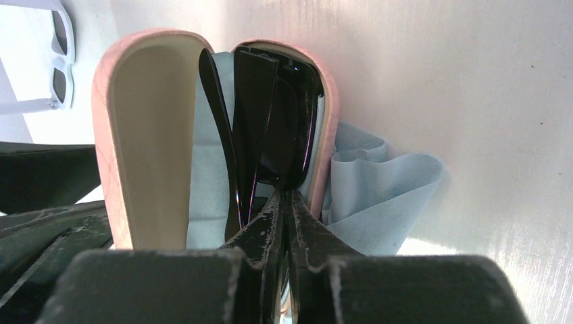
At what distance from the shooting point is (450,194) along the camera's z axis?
0.11 metres

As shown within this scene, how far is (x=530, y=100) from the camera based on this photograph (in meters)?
0.09

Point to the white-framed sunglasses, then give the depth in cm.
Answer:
(59, 57), 31.3 cm

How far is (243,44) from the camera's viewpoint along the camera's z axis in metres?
0.13

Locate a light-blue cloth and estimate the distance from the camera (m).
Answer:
[382,182], 0.119 m

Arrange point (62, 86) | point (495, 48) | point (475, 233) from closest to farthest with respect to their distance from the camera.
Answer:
point (495, 48), point (475, 233), point (62, 86)

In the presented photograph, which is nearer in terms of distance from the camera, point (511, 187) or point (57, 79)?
point (511, 187)

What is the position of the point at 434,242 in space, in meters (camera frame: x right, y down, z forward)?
(0.061, 0.034, 0.121)

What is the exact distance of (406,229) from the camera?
4.56 inches

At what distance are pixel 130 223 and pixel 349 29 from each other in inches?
4.62

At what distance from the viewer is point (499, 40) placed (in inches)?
3.48

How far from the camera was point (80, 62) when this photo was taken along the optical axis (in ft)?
0.97

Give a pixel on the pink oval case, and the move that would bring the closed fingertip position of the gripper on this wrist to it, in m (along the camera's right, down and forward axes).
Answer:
(142, 135), offset (-0.057, -0.028, -0.033)

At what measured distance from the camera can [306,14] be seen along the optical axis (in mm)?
126

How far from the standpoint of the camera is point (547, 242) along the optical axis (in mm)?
97

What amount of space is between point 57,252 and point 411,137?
0.560 feet

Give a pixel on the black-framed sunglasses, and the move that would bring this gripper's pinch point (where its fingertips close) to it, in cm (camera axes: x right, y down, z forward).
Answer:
(270, 115), offset (-0.6, -3.8, -2.0)

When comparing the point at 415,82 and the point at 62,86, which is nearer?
the point at 415,82

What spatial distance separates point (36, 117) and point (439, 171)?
617 mm

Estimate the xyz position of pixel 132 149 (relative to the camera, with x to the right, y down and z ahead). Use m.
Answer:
(-0.061, -0.005, 0.113)
